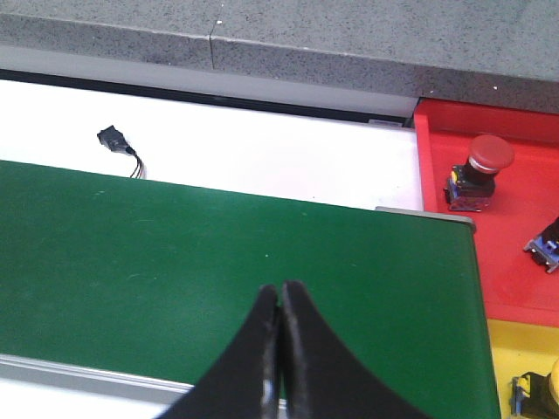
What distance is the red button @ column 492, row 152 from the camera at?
Its depth is about 37.2 cm.
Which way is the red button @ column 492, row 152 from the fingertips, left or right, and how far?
18.5 cm to the right or so.
